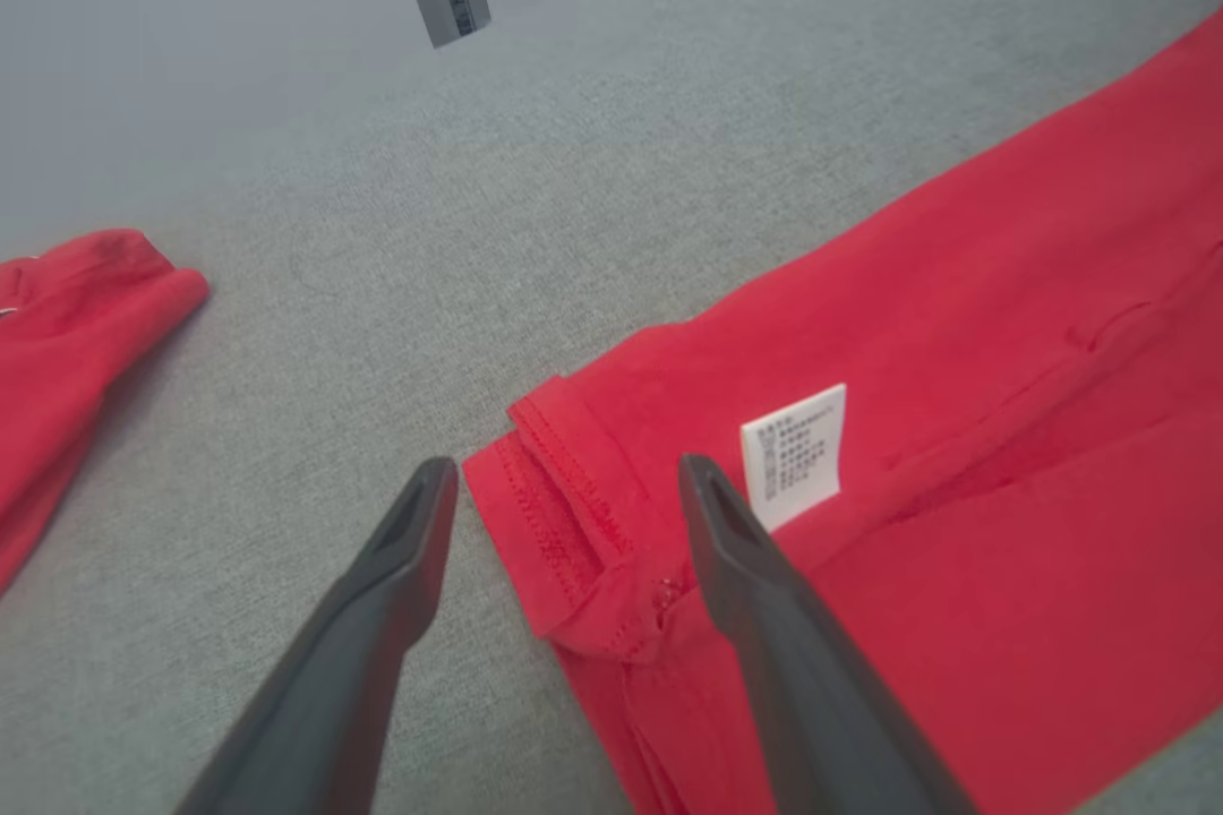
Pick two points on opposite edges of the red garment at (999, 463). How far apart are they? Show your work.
True size ~ 15.9 cm
Edge pixels: (865, 222), (1158, 748)
Size in the image = sqrt((1158 - 865)**2 + (748 - 222)**2) = 602 px
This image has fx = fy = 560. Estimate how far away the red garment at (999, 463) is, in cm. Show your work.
Depth = focal length * true size / size in the image = 560 * 15.9 / 602 = 14.8 cm
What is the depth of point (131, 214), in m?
0.293
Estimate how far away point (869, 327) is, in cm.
17.0
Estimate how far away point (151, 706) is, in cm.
15.9
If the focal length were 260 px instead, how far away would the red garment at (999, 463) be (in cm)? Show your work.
Depth = focal length * true size / size in the image = 260 * 15.9 / 602 = 6.9 cm
